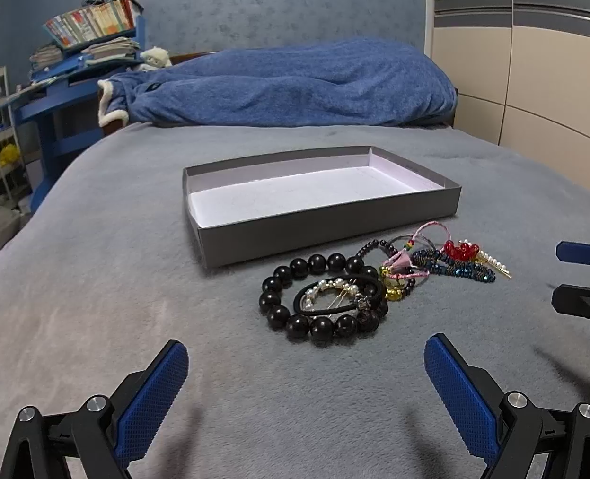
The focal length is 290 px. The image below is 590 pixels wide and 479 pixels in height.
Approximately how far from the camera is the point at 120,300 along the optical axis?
0.622ft

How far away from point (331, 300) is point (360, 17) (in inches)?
81.29

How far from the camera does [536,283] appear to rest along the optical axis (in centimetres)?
20.2

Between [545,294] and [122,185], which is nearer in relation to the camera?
[545,294]

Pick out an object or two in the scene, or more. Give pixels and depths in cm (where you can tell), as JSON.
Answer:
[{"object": "pink cord bracelet", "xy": [406, 266]}, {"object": "black hair tie", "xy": [330, 309]}, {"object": "black bead bracelet", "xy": [281, 313]}, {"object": "rumpled blue blanket", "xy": [288, 89], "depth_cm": 95.7}, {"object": "empty grey box", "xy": [330, 235], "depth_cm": 25.2}, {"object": "wardrobe", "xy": [543, 89]}]

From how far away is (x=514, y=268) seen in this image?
0.223 m

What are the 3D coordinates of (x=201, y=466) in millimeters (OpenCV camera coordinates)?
(-43, 100, 95)

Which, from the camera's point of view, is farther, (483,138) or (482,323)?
(483,138)

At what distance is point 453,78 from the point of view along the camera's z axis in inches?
60.85

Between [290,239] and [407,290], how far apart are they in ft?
0.329

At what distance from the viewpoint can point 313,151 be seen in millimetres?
415

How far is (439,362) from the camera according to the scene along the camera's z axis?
0.091 m

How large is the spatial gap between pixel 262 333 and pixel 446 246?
0.177 m

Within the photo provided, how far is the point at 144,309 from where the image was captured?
0.603 feet

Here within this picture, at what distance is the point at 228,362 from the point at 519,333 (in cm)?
19.8

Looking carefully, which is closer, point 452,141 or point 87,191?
point 87,191

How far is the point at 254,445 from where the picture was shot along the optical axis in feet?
0.353

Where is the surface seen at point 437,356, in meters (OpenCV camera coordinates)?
(0.053, 0.043, 0.092)
